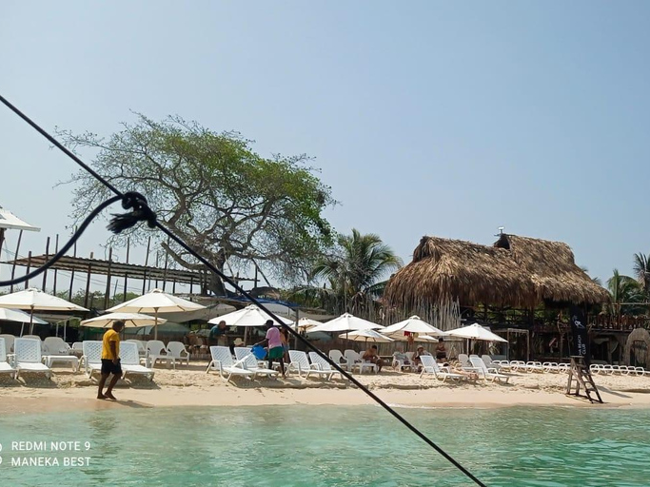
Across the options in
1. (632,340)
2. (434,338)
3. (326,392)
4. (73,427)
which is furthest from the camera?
(632,340)

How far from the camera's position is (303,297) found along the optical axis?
110 feet

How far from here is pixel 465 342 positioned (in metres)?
22.7

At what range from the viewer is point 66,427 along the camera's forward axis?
28.2 ft

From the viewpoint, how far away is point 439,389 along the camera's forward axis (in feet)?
51.8

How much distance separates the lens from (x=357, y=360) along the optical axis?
61.0 feet

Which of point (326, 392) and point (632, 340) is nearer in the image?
point (326, 392)

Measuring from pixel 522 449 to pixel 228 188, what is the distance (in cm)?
1815

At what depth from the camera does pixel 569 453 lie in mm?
9254

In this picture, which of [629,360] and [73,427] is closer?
[73,427]

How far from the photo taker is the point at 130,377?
12.6 metres

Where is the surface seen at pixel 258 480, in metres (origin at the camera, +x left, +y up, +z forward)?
(0.69, -2.45, 6.98)

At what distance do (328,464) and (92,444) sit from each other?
108 inches

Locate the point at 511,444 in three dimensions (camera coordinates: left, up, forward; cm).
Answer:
(-264, -285, 960)

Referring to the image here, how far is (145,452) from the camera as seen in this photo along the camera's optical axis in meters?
7.70

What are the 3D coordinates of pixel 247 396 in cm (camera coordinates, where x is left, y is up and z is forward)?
(144, -285, 1263)

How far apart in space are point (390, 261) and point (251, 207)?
9.59m

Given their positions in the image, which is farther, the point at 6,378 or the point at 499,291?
the point at 499,291

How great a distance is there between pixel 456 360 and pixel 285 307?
596cm

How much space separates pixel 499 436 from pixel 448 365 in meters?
8.61

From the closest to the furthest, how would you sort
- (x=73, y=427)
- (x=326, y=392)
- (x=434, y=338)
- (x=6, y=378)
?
1. (x=73, y=427)
2. (x=6, y=378)
3. (x=326, y=392)
4. (x=434, y=338)

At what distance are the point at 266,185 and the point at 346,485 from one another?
774 inches

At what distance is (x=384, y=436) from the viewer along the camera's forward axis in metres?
9.87
